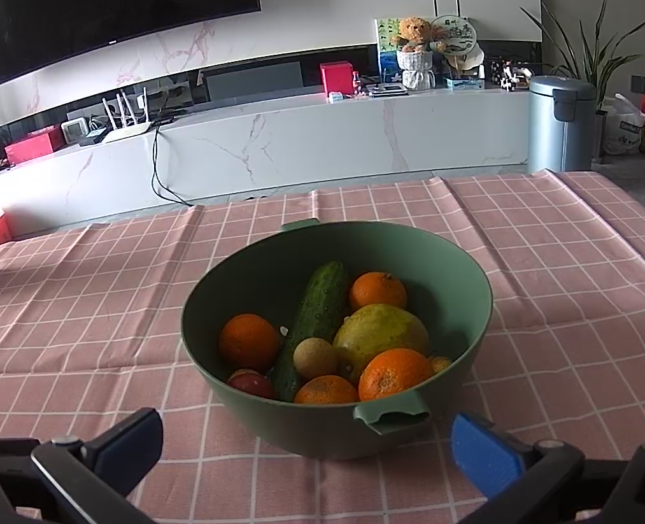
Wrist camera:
### How much distance separates the camera from the cucumber at (316, 311)? Tell me briefly.
33.1 cm from the camera.

### Tell me the depth offset from the yellow-green fruit at (379, 333) to the metal bin at (561, 123). Answer in a sentence.
My estimate is 110.3 cm.

### Along the viewing direction, how far away is the white TV cabinet at (291, 146)? Tell me briefly.
Looks like 174.6 cm.

### Please determine how far apart the small brown fruit at (314, 357) and the cucumber at (316, 311) are. Tell me briefly.
approx 5.6 cm

### I'm trying to figure out how much farther back the point at (83, 130) is than the small brown fruit at (314, 357). Any idea? Tell me briefly.
157.6 cm behind.

